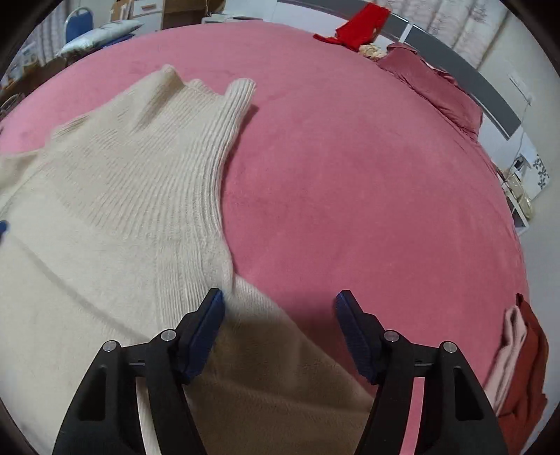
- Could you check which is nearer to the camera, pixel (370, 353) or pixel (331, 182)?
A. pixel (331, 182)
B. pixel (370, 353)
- B.
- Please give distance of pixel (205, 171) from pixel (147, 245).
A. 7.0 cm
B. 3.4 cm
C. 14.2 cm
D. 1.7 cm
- A.
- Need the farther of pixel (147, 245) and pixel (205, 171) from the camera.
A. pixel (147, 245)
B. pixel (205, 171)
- B.
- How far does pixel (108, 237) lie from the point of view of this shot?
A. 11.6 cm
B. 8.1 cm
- A.
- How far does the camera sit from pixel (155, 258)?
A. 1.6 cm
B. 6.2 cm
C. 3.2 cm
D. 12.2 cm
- D.
